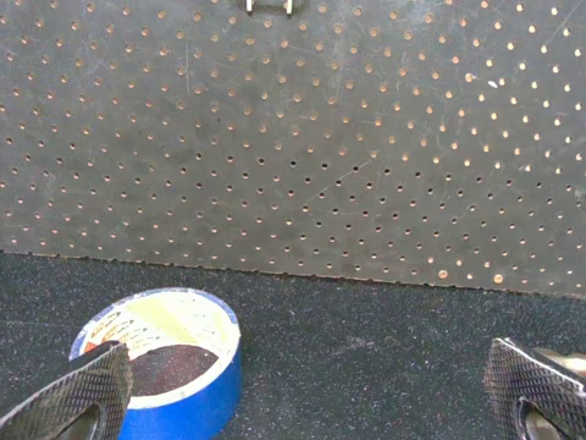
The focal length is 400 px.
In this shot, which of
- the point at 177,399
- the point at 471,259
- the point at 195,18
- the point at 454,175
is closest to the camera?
the point at 177,399

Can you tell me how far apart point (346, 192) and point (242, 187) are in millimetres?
88

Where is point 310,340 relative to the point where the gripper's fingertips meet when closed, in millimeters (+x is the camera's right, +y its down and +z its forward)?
(9, 60, 204)

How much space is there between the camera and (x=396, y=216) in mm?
342

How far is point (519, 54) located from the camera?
0.939ft

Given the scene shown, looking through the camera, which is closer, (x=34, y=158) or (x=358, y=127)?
(x=358, y=127)

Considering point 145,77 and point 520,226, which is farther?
point 520,226

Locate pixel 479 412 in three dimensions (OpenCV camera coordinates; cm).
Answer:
(12.3, 12.7, 25.5)

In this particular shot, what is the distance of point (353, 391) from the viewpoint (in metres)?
0.265

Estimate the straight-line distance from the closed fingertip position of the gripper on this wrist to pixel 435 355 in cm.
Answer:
23.2

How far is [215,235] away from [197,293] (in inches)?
3.85

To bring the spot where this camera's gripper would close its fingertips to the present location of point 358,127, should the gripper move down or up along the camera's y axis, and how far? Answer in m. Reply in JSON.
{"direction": "up", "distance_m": 0.105}

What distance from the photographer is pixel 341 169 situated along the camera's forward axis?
330 millimetres

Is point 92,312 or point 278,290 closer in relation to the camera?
point 92,312

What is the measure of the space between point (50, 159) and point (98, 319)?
169 mm

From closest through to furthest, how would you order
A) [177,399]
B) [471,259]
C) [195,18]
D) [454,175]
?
[177,399] → [195,18] → [454,175] → [471,259]

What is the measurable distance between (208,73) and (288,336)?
21.0cm

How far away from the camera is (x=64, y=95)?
320 mm

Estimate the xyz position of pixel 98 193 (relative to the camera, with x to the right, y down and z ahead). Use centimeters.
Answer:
(-16.6, -2.2, 34.9)

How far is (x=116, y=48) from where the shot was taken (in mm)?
305

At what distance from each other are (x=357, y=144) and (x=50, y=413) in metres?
0.284

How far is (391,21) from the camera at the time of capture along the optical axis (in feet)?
0.939

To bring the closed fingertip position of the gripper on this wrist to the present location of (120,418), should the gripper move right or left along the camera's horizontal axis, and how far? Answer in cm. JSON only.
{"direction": "left", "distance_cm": 4.4}

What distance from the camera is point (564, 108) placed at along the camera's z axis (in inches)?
11.71

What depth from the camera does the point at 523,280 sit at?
357 mm

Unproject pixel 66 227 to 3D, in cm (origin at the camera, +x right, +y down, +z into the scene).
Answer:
(-20.1, 0.7, 36.2)

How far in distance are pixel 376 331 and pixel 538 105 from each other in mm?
216
